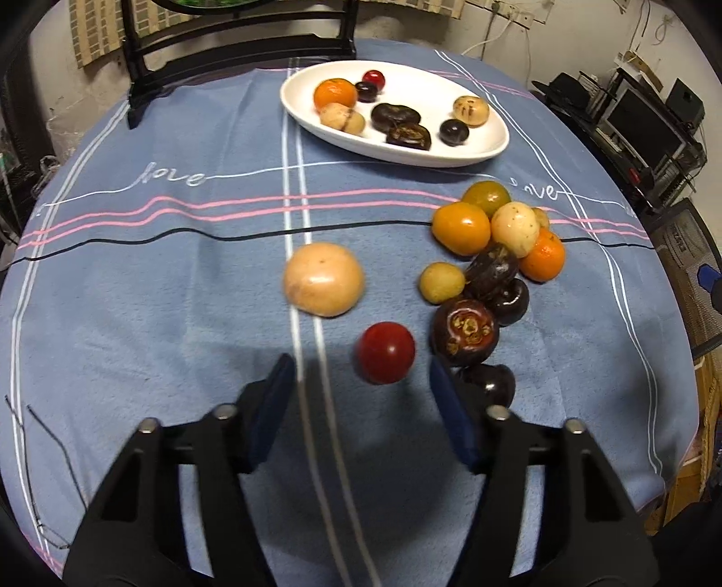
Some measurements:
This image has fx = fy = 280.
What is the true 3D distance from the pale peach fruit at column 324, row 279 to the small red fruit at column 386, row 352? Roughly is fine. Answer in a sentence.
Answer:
The vector from the pale peach fruit at column 324, row 279 to the small red fruit at column 386, row 352 has a length of 5 centimetres.
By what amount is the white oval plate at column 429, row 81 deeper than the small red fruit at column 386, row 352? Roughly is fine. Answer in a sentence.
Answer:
Measured from the camera, the white oval plate at column 429, row 81 sits behind the small red fruit at column 386, row 352 by 18 centimetres.
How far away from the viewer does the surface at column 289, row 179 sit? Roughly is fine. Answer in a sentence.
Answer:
The surface at column 289, row 179 lies at roughly 21 centimetres from the camera.
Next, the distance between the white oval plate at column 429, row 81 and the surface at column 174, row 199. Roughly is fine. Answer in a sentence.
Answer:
The white oval plate at column 429, row 81 and the surface at column 174, row 199 are 35 centimetres apart.
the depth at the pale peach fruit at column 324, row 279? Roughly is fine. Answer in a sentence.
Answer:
The scene depth at the pale peach fruit at column 324, row 279 is 14 centimetres.
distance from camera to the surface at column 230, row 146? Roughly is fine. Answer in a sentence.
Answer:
In this image, the depth of the surface at column 230, row 146 is roughly 22 centimetres.
